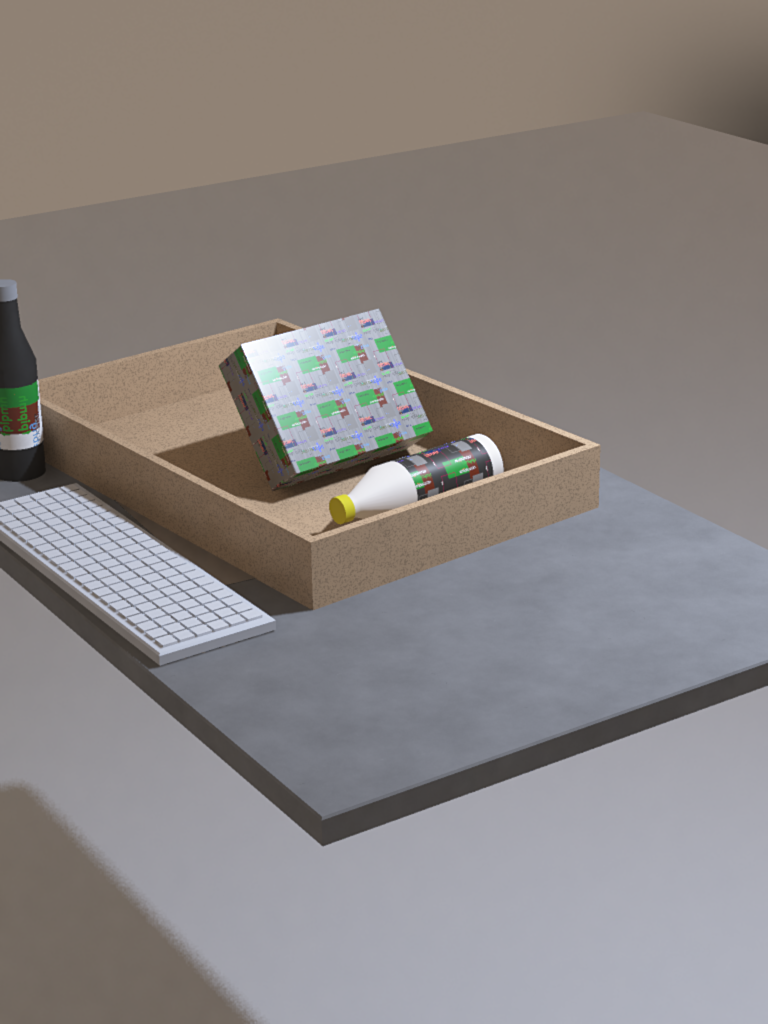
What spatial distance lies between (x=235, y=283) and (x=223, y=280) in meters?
0.05

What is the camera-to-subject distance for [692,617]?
2044 mm

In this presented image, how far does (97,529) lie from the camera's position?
2.23 metres

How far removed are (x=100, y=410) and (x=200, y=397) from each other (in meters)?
0.15

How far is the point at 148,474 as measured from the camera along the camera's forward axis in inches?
89.08

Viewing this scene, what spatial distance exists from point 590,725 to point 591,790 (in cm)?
174.2

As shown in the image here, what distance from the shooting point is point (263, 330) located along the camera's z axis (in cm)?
267.8

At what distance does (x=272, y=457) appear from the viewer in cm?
233.0

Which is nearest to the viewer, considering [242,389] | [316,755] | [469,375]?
[316,755]

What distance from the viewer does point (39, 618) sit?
4213 millimetres

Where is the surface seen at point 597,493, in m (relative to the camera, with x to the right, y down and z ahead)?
(0.238, -0.021, 2.292)

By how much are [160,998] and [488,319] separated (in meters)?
3.25

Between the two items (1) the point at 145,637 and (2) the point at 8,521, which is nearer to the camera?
(1) the point at 145,637

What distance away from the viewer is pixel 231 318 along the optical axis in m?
6.01

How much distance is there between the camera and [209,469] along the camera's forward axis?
241.4 centimetres

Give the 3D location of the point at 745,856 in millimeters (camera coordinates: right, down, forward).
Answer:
(590, 563, 3365)

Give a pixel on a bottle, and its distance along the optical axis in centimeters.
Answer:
(418, 478), 223.7 centimeters

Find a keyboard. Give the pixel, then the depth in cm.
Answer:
(127,575), 211.5 cm
